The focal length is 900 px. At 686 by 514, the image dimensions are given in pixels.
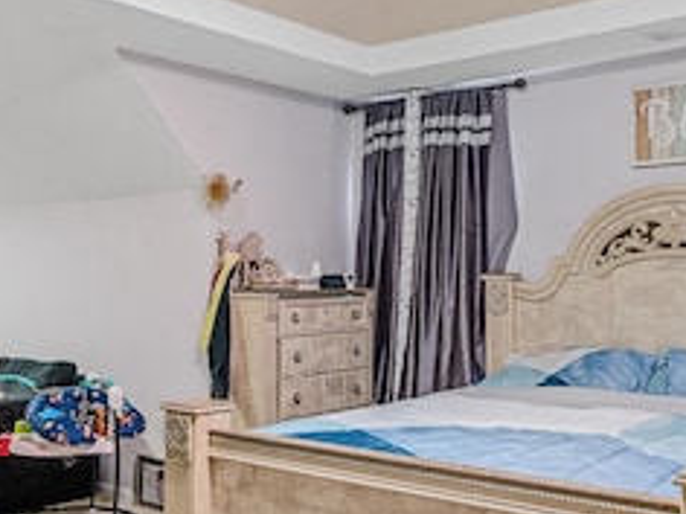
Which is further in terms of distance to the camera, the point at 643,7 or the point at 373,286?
the point at 373,286

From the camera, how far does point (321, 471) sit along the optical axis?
276cm

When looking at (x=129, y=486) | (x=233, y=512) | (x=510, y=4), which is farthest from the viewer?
(x=129, y=486)

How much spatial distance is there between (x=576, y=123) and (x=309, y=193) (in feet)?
5.23

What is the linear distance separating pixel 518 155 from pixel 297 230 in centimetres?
134

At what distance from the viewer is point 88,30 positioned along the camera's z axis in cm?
392

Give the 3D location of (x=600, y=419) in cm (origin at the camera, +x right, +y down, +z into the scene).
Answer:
(95, 60, 335)

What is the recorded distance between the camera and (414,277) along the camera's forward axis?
513cm

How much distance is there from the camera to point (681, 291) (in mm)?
4177

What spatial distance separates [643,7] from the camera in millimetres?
3883

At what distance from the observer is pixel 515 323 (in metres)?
4.68

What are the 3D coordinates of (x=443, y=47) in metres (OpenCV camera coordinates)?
(0.50, -1.06, 4.59)

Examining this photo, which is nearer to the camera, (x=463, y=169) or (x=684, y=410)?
(x=684, y=410)

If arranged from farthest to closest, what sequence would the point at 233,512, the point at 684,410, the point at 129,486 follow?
the point at 129,486 → the point at 684,410 → the point at 233,512

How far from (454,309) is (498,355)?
1.29ft

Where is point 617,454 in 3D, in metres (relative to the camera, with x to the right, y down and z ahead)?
(0.83, 0.60, 2.75)

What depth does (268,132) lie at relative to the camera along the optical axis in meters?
5.11

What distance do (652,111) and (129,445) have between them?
3312mm

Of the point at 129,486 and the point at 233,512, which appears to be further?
the point at 129,486

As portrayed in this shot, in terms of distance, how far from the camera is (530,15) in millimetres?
4224

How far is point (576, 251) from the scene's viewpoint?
178 inches

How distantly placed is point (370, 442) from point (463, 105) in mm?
2614

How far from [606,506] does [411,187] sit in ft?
10.4
